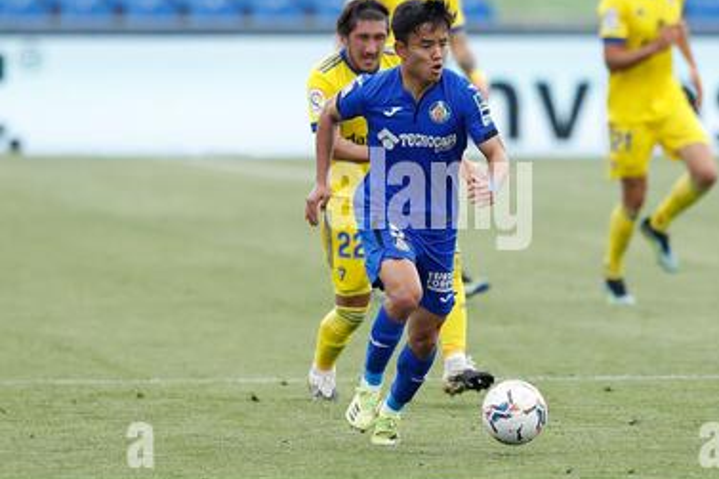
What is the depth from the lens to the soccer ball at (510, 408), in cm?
867.2
